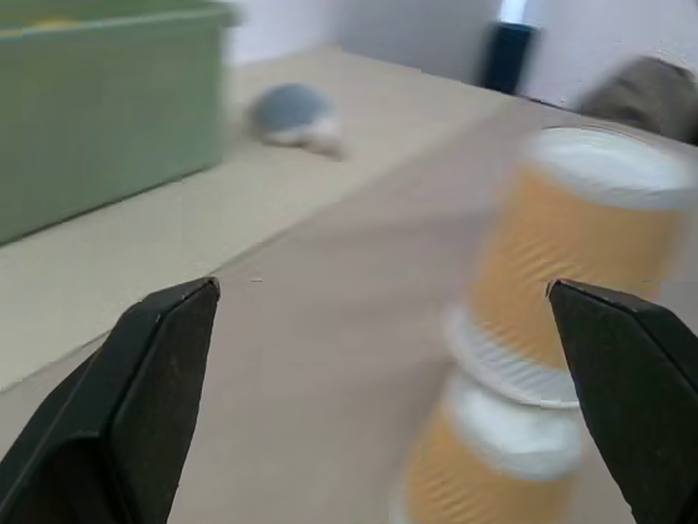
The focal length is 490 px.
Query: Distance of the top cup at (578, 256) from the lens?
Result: about 14.6 centimeters
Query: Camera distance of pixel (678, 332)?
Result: about 7.3 centimeters
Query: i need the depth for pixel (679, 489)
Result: about 6.4 centimeters
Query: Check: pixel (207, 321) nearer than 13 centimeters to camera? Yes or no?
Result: yes
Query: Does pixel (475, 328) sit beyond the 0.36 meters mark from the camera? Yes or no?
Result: no
